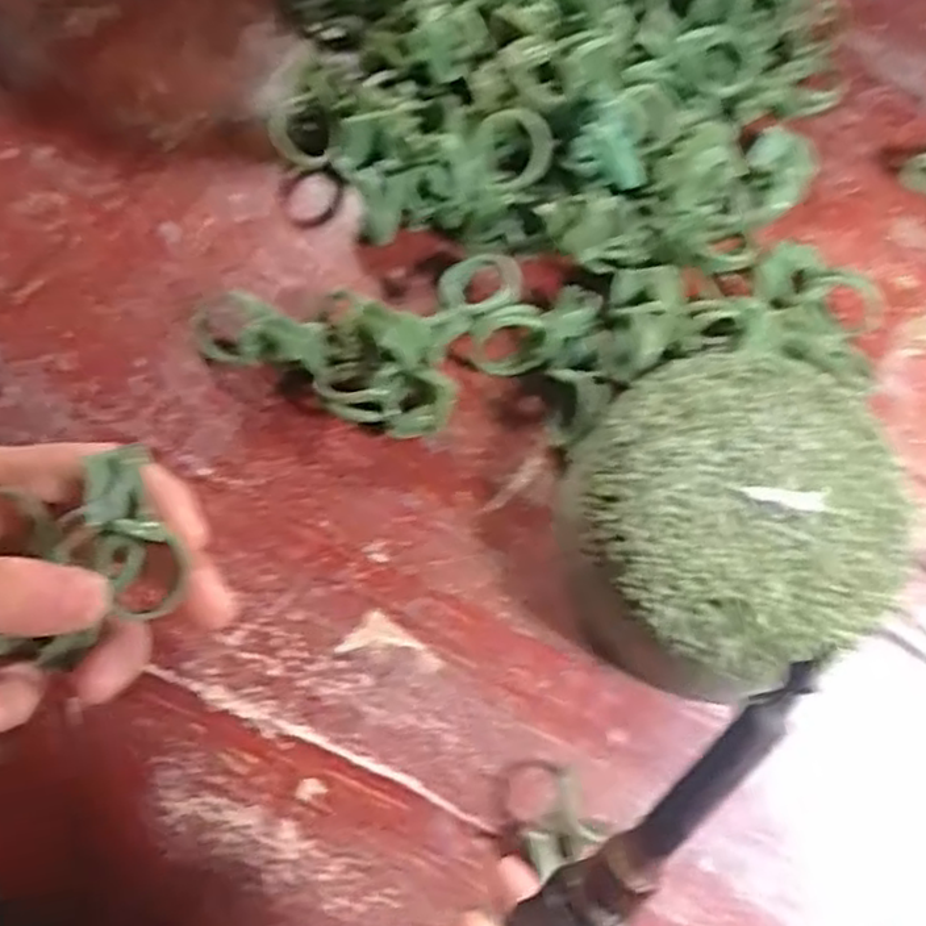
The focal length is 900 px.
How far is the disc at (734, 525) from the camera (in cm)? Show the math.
Edges: (556, 525), (912, 525)
Real span ≈ 11.4 cm
Span in the image = 912 - 556 = 356 px
Distance from the camera = focal length · real span / span in the image = 900 · 11.4 / 356 = 28.8 cm
